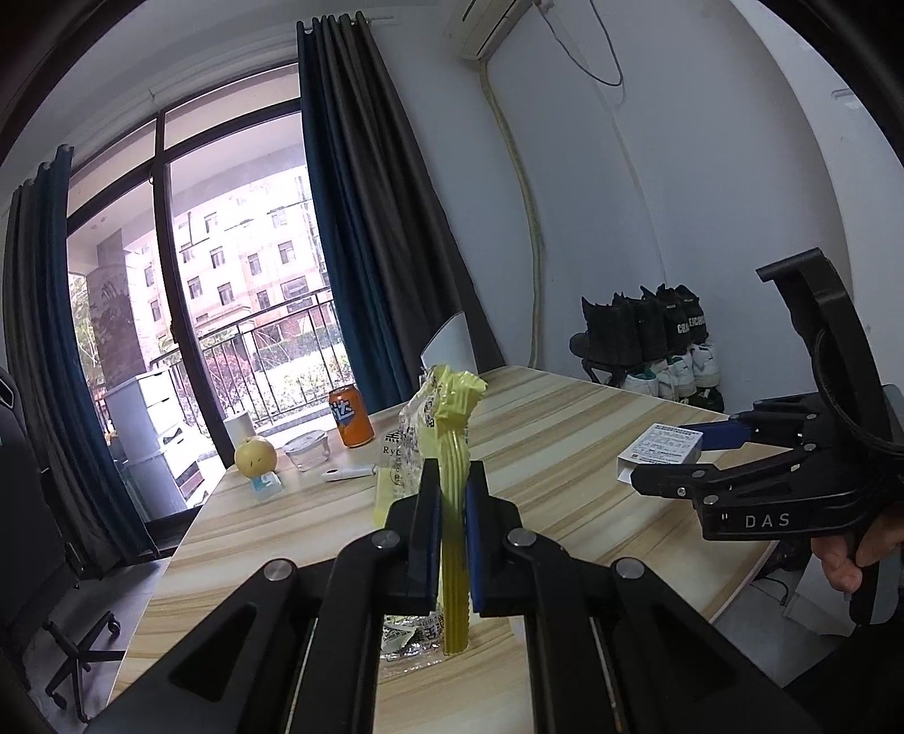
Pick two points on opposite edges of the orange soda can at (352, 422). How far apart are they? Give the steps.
Actual size ≈ 11.5 cm
Edge pixels: (340, 386), (360, 445)
Size in pixels = √((360 - 340)² + (445 - 386)²) = 62 px
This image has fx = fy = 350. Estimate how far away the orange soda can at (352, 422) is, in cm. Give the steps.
Distance = focal length · actual size / size in pixels = 350 · 11.5 / 62 = 64.9 cm
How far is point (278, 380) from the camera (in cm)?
173.6
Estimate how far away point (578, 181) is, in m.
1.209
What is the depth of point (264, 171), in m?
1.370
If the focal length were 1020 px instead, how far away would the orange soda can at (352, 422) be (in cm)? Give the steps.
Distance = focal length · actual size / size in pixels = 1020 · 11.5 / 62 = 189.2 cm
